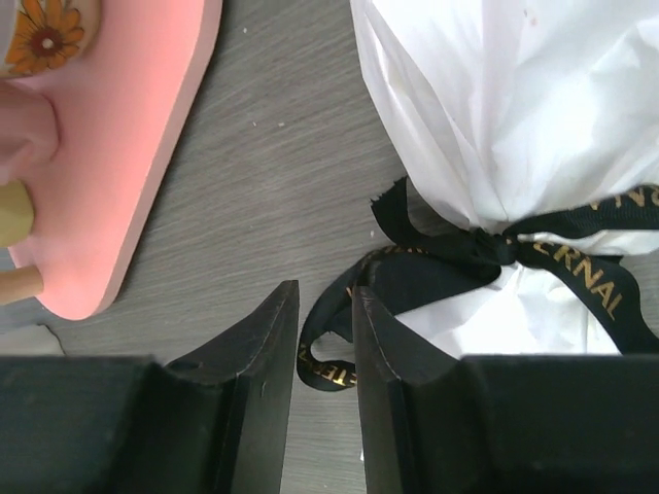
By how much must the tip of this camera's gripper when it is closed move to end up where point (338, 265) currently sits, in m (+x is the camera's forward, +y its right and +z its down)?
(0.109, 0.007, -0.006)

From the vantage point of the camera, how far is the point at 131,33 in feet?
0.860

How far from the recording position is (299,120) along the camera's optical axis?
0.249 m

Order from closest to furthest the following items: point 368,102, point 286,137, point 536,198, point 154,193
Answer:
1. point 536,198
2. point 368,102
3. point 286,137
4. point 154,193

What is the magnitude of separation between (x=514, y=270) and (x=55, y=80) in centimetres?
35.1

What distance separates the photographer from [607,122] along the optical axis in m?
0.123

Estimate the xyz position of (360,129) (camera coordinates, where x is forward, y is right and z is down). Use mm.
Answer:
(231, 17, -67)

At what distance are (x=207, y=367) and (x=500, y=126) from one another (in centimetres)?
11.7

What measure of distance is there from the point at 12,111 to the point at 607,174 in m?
0.359

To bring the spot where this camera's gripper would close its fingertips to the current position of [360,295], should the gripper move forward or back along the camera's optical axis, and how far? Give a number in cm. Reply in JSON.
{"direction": "back", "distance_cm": 2.1}

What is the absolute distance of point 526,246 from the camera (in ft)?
0.515

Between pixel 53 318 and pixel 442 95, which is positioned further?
pixel 53 318

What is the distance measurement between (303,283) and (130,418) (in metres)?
0.241

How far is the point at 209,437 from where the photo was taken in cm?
5.5

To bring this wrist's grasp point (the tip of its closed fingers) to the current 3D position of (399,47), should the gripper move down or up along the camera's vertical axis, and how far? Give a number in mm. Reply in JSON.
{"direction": "up", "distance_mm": 89}

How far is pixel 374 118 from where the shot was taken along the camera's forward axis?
22.5 cm

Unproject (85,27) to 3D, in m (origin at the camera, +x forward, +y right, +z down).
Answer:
(0.253, -0.156, -0.139)

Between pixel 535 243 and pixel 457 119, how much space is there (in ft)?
0.185

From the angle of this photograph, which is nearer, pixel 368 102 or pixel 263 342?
pixel 263 342

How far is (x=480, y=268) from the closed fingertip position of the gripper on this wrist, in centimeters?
6.9

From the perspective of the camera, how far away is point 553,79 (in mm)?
122

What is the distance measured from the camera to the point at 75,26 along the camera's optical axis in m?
0.244

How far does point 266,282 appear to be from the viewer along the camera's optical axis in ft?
0.954

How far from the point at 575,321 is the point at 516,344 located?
0.082ft

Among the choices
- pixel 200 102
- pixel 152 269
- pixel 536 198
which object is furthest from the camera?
pixel 152 269

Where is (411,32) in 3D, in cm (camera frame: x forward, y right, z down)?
(13.9, 2.8, -7.5)
